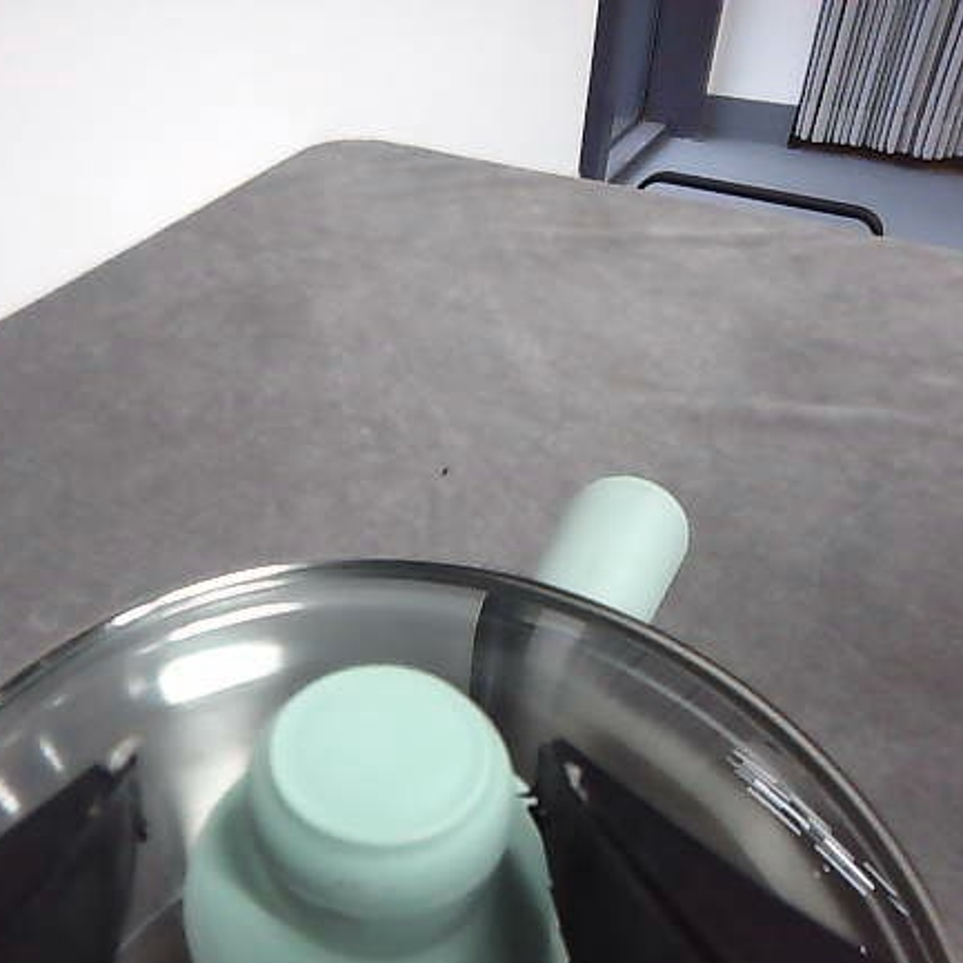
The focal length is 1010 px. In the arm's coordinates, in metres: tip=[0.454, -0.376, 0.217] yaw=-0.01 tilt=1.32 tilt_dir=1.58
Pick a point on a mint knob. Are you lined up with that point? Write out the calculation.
Mint knob: pixel (379, 790)
Where the gripper would land if it went straight down: (349, 777)
Error right in the image ≈ 0.003 m
Error up in the image ≈ -0.010 m
Image right, in the arm's axes = (cos(yaw), sin(yaw)) = (cos(-0.01), sin(-0.01)) = (1.000, -0.010)
Image up, in the arm's axes = (-sin(yaw), cos(yaw)) = (0.010, 1.000)
Move = error right × image right + error up × image up = 0.003 × (1.000, -0.010) + (-0.010) × (0.010, 1.000) = (0.003, -0.010) m
New position = tip + move = (0.454, -0.376) + (0.003, -0.010) = (0.457, -0.386) m
Length of the move = √(0.003² + (-0.010)²) = 0.010 m
Lined up (within 0.02 m)? 0.010 < 0.02, so yes
